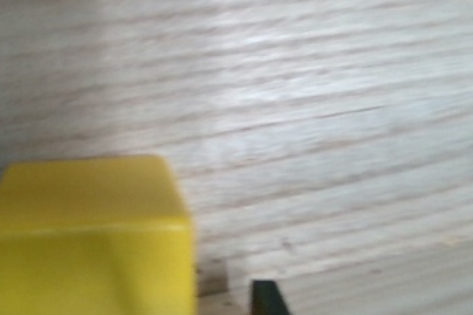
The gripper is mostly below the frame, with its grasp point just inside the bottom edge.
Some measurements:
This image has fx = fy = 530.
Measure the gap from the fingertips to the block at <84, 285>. Roughly 5.0 centimeters.
